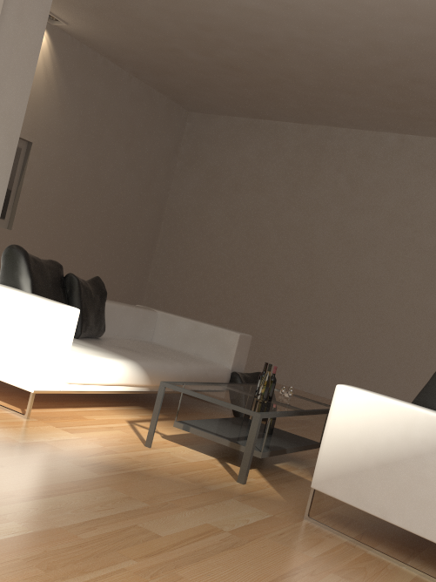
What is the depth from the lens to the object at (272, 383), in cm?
522.9
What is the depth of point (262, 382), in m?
5.295
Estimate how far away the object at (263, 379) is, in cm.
513.0
